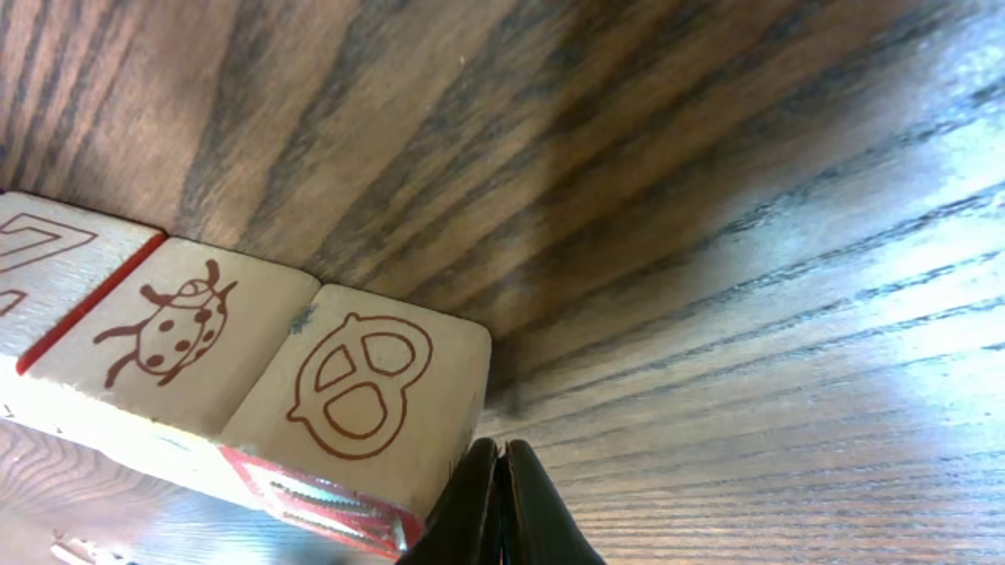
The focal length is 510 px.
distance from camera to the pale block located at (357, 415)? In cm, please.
7.0 centimeters
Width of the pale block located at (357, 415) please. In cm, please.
3.1 centimeters
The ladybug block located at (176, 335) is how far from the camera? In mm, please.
75 millimeters
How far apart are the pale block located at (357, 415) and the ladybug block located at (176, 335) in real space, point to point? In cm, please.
3.1 centimeters
